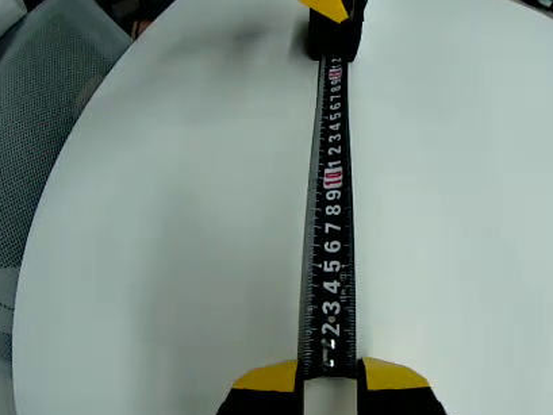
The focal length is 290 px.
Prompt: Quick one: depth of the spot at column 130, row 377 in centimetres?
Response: 13.2 centimetres

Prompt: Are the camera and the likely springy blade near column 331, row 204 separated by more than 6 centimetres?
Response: yes

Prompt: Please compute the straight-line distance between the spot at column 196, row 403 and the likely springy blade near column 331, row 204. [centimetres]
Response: 12.9 centimetres

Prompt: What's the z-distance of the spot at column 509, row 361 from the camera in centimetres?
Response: 10.0 centimetres

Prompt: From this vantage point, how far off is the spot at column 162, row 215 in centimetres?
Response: 17.5 centimetres

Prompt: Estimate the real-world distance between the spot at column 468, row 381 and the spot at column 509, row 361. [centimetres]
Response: 2.9 centimetres

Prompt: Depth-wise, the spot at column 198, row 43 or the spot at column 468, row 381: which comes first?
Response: the spot at column 468, row 381

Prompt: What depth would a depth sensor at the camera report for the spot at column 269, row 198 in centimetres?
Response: 16.8 centimetres

